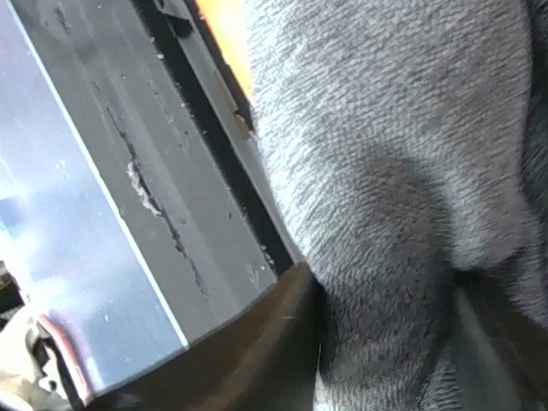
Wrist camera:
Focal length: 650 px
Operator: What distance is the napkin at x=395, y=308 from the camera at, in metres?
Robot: 0.120 m.
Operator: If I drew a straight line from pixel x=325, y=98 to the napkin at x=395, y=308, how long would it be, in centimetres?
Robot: 4.1 cm.
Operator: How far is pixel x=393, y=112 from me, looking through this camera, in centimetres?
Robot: 10.5 cm.
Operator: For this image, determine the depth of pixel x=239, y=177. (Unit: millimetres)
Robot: 250 mm.
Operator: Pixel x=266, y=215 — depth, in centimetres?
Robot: 24.9 cm.
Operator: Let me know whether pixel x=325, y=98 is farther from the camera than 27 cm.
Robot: No.
